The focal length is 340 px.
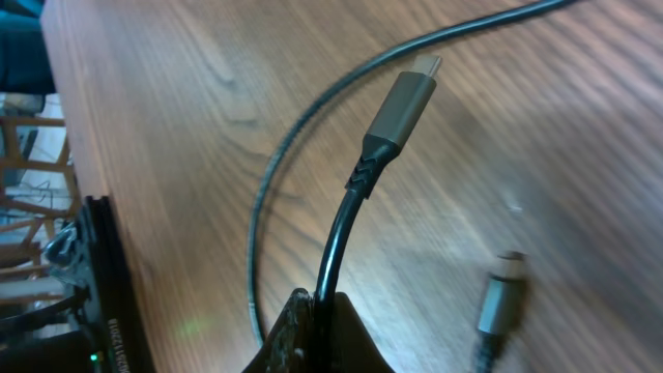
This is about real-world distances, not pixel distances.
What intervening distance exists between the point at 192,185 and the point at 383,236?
6.27 inches

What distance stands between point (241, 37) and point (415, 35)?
12.6 cm

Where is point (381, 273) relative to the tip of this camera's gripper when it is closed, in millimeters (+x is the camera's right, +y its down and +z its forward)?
(24, 5, 59)

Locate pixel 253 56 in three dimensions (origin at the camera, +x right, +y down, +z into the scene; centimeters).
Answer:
(-4.9, -8.3, 21.6)

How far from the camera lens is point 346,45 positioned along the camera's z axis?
0.173m

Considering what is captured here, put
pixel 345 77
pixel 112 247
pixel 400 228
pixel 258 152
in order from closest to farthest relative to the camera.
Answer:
1. pixel 400 228
2. pixel 345 77
3. pixel 258 152
4. pixel 112 247

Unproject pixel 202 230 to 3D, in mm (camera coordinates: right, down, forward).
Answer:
(-89, 32, 238)

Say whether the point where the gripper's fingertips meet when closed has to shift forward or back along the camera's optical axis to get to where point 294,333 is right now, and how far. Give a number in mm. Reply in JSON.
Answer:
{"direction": "back", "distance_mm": 27}

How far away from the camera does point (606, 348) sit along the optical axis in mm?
106

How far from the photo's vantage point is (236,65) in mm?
226

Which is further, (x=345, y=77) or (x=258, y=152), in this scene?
(x=258, y=152)

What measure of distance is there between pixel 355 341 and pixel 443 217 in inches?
3.41

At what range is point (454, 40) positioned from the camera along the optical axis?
14.0 centimetres

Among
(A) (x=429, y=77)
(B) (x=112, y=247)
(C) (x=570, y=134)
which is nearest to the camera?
(A) (x=429, y=77)

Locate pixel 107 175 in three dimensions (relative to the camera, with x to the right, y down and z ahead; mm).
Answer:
(-227, -9, 341)

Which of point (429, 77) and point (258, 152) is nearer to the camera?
point (429, 77)

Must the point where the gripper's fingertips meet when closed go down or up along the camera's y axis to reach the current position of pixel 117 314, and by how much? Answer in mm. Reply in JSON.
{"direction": "down", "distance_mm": 71}

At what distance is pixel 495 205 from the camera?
12.7 centimetres

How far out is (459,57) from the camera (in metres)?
0.138

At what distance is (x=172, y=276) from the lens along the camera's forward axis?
25.7 cm

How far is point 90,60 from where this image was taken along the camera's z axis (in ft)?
1.282

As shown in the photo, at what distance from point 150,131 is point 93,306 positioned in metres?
0.152

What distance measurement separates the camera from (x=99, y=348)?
253 millimetres

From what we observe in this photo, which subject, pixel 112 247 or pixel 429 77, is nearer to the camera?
pixel 429 77

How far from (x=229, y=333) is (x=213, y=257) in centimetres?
5.0

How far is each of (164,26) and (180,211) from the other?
0.164 m

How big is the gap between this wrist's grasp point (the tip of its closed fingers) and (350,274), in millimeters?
70
